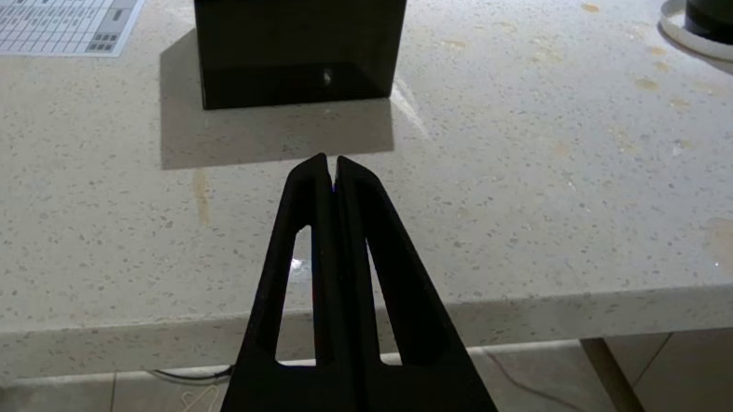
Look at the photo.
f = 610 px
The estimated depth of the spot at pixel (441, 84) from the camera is 0.465m.
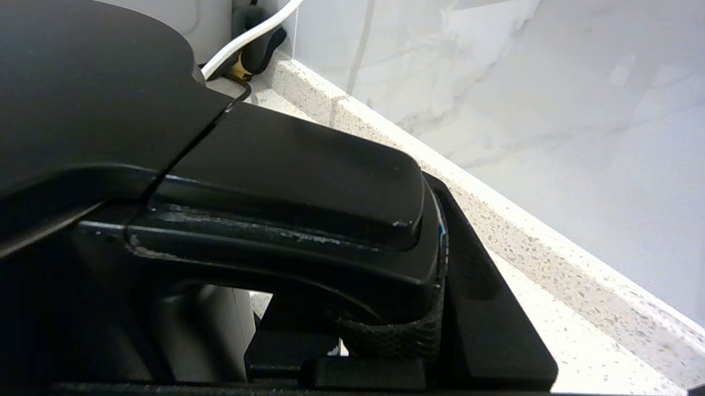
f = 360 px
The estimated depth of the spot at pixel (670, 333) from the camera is 0.261m.
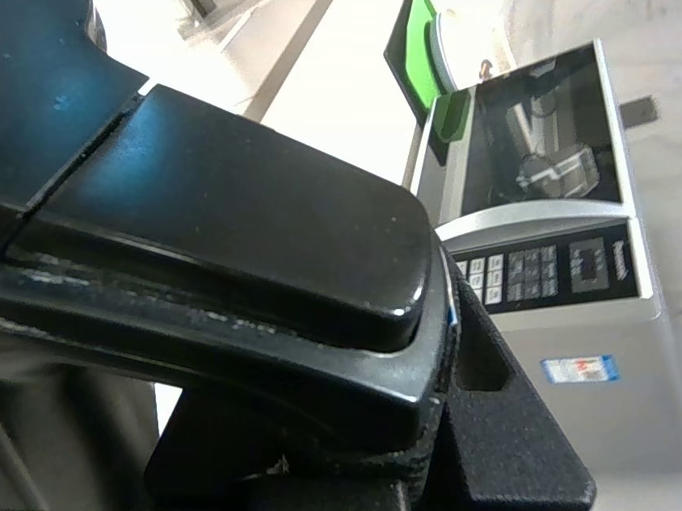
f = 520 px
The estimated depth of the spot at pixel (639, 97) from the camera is 1.060m.
